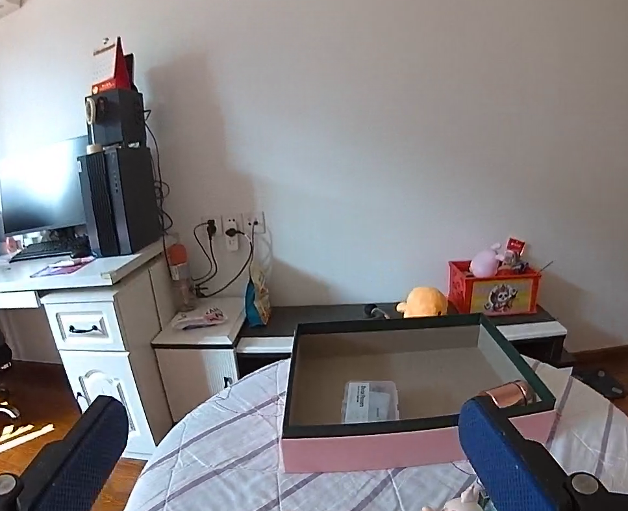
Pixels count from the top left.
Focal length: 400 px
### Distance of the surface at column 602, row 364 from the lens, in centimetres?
159.0 cm

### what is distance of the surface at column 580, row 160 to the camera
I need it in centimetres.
144.4 cm

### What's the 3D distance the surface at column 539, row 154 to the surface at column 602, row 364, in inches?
43.4 in

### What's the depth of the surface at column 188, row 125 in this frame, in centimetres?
148.4 cm

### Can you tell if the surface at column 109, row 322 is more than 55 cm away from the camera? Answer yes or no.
yes

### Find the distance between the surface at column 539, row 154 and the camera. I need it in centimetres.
145.3 cm

